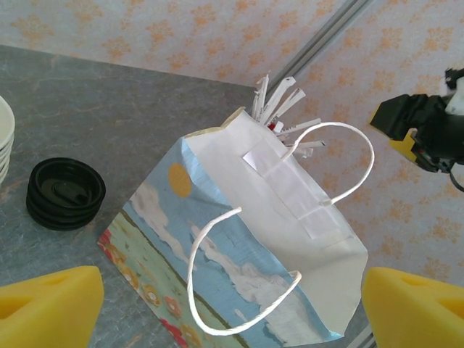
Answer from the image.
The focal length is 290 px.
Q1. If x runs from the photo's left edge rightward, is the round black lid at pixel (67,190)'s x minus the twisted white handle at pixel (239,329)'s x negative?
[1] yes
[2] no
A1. [1]

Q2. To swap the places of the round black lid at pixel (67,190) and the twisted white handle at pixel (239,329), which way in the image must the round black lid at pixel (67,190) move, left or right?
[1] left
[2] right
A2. [2]

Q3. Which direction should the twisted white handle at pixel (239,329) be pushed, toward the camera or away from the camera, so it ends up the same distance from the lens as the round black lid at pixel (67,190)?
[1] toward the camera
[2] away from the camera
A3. [2]

